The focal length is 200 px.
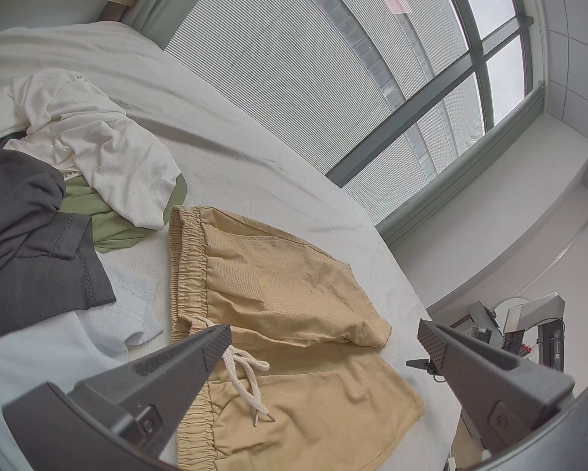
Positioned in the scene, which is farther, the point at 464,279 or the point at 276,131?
the point at 464,279

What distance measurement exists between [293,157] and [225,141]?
0.528 meters

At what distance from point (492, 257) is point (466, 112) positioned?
4.448 feet

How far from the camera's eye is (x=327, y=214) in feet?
2.412

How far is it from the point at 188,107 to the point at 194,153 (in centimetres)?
21.8

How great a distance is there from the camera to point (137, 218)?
7.72 inches

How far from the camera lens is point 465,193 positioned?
5.169 ft

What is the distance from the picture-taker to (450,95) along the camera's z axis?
103.9cm

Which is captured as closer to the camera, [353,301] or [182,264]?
[182,264]

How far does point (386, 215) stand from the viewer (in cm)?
181.4

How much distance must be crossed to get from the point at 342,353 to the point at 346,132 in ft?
4.449

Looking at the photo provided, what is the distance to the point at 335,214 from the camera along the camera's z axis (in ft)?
2.646

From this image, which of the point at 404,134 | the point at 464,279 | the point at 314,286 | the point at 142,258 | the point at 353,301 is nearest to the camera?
the point at 142,258

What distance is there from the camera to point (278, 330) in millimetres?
219

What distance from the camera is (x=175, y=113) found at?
0.385 metres

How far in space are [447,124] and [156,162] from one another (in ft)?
6.353

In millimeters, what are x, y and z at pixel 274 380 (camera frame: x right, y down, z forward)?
(-26, 167, 205)

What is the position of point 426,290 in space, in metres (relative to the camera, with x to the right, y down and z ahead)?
(1.268, 0.555, 1.658)

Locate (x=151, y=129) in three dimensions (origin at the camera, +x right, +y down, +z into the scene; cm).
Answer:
(-26.9, -18.9, 30.3)

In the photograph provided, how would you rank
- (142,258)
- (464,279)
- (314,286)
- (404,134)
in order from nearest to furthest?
(142,258) → (314,286) → (404,134) → (464,279)

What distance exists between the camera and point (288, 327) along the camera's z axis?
0.227 metres

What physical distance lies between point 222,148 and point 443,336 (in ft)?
1.724

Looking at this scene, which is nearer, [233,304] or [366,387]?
[233,304]
